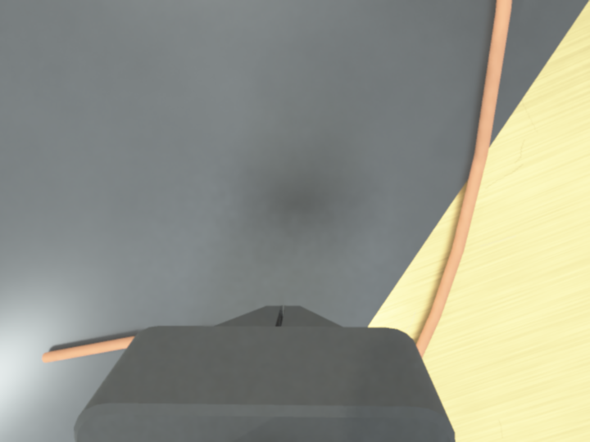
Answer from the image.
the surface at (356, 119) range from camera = 8 inches
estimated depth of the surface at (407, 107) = 8 inches
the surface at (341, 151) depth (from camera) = 9 inches
